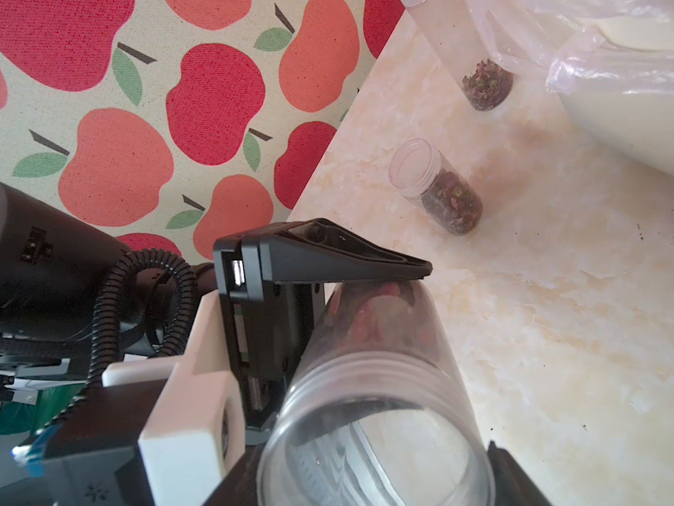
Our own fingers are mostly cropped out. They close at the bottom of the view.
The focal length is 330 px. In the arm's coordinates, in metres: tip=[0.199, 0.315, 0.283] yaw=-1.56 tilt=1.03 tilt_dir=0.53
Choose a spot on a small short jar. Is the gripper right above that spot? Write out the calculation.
Small short jar: at (427, 180)
Where the gripper would land: (572, 439)
Gap right in the image ≈ -0.063 m
Gap up in the image ≈ 0.214 m
Image right, in the arm's axes = (cos(yaw), sin(yaw)) = (cos(-1.56), sin(-1.56)) = (0.011, -1.000)
Image up, in the arm's axes = (-sin(yaw), cos(yaw)) = (1.000, 0.011)
Move = gap right × image right + gap up × image up = -0.063 × (0.011, -1.000) + 0.214 × (1.000, 0.011) = (0.213, 0.065) m
Target = tip + move = (0.199, 0.315) + (0.213, 0.065) = (0.412, 0.380) m
Distance to move = √(0.213² + 0.065²) = 0.223 m
Lined up (within 0.02 m)? 0.223 ≥ 0.02, so no
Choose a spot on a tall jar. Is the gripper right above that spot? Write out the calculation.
Tall jar: at (437, 9)
Where the gripper would land: (572, 439)
Gap right in the image ≈ -0.021 m
Gap up in the image ≈ 0.355 m
Image right, in the arm's axes = (cos(yaw), sin(yaw)) = (cos(-1.56), sin(-1.56)) = (0.011, -1.000)
Image up, in the arm's axes = (-sin(yaw), cos(yaw)) = (1.000, 0.011)
Move = gap right × image right + gap up × image up = -0.021 × (0.011, -1.000) + 0.355 × (1.000, 0.011) = (0.355, 0.025) m
Target = tip + move = (0.199, 0.315) + (0.355, 0.025) = (0.554, 0.340) m
Distance to move = √(0.355² + 0.025²) = 0.356 m
Lined up (within 0.02 m)? 0.356 ≥ 0.02, so no
